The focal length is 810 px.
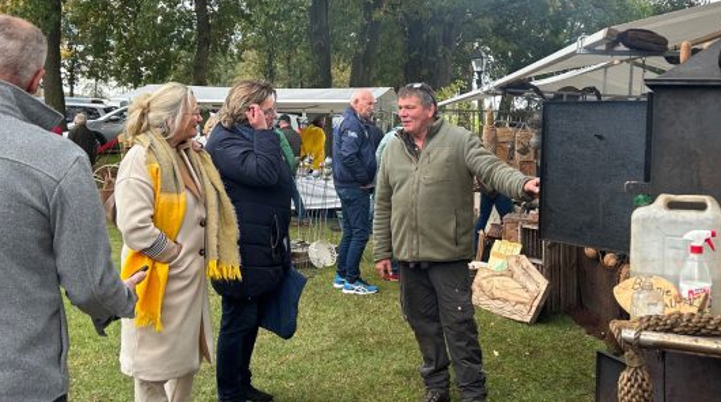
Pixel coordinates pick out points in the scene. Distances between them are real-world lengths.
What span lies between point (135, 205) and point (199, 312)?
671 millimetres

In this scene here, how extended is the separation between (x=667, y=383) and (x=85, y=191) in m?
2.04

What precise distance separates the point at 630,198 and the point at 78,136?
38.9ft

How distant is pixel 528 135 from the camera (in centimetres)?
992

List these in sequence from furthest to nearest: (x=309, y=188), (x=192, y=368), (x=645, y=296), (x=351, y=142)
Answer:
(x=309, y=188) → (x=351, y=142) → (x=192, y=368) → (x=645, y=296)

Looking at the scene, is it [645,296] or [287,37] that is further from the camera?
[287,37]

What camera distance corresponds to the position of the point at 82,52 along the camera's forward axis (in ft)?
78.6

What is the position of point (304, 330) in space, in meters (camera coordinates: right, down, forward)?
(-0.44, 1.02, 6.35)

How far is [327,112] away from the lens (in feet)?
61.2

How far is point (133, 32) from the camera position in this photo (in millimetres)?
19860

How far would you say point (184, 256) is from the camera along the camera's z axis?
3848 mm

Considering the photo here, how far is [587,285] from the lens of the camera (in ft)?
21.3

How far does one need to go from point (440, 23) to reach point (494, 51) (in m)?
5.05

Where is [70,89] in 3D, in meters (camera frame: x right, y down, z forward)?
(-16.75, -6.43, 47.53)

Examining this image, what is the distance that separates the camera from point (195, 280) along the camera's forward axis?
3.87m

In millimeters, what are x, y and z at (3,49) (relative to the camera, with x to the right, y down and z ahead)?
(-910, -384, 2109)

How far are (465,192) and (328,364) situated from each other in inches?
69.6

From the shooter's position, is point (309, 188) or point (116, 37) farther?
point (116, 37)

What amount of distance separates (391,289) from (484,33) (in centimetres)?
1875

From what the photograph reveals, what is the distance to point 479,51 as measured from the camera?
93.4 feet

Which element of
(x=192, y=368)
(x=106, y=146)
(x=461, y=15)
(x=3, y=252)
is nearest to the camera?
(x=3, y=252)

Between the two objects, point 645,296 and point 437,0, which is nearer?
point 645,296

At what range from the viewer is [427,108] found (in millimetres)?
4382
